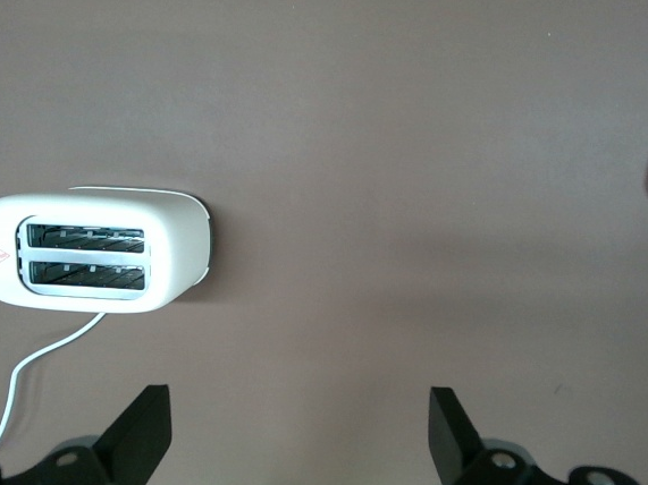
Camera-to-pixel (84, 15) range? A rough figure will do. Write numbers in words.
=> Fifty-nine centimetres.
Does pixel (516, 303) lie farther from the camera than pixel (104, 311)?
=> Yes.
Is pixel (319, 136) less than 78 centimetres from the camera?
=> Yes.
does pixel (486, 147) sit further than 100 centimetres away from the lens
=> No.
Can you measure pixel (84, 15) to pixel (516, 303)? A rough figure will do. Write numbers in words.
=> Seventy-three centimetres.
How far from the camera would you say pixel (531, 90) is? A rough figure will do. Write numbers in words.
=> Sixty centimetres.
